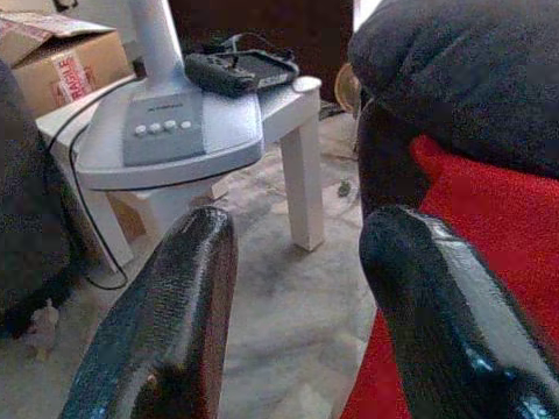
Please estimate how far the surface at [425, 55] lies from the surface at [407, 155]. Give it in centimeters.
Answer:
About 8.9cm.
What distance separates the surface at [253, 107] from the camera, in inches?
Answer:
It's about 25.0in away.
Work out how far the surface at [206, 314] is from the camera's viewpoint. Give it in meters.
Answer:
Its depth is about 0.066m.
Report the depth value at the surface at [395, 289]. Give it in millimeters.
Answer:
Roughly 87mm.
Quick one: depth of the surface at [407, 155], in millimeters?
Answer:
It's roughly 394mm from the lens.
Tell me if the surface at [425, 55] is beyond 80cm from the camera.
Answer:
no
